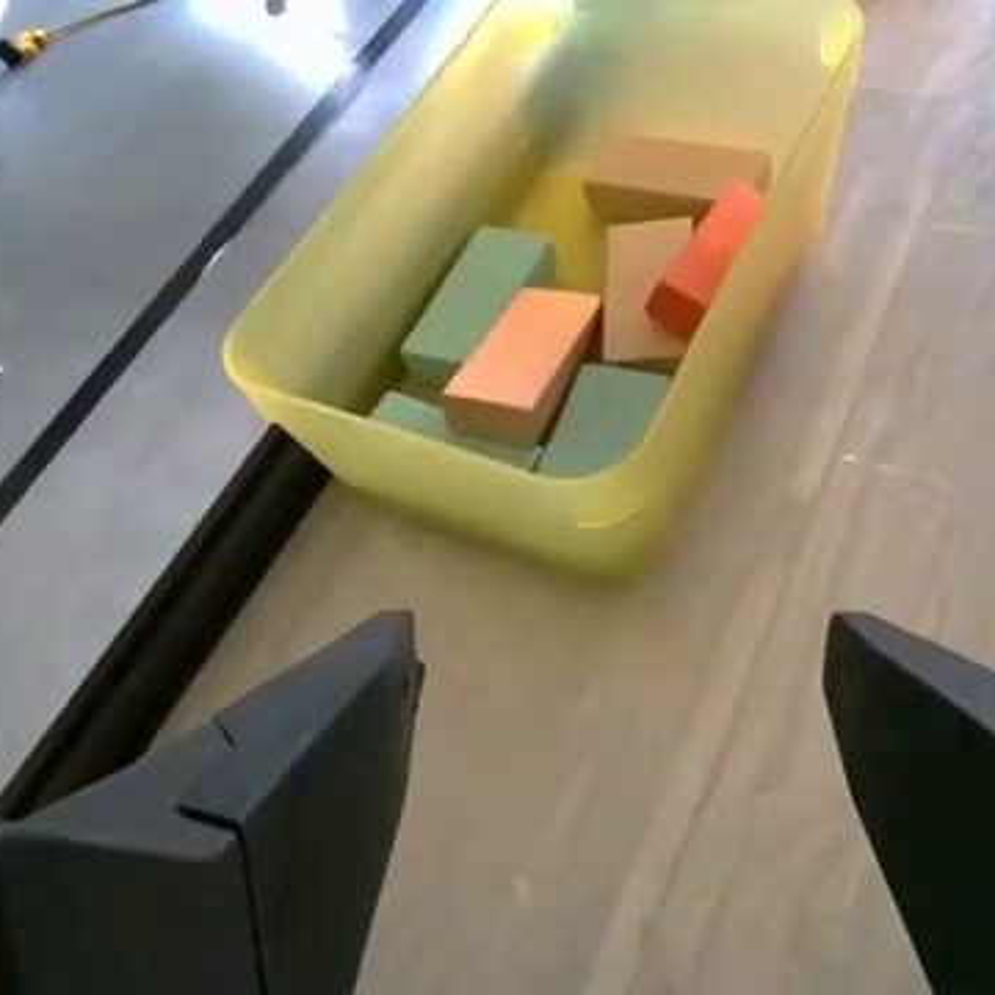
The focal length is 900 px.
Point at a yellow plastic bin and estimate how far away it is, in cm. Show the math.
Position in the image: (728, 70)
Endpoints: (388, 137), (763, 326)
Size in the image = √((763 − 388)² + (326 − 137)²) = 420 px
Real size ≈ 13.1 cm
Distance from the camera = focal length × real size / size in the image = 900 × 13.1 / 420 = 28.1 cm
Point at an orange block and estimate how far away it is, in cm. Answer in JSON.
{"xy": [507, 385], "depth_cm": 26.4}
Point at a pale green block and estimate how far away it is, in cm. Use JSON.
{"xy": [507, 258], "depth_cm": 31.0}
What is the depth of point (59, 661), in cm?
137.0
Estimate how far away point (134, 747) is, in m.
0.258
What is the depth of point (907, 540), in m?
0.240
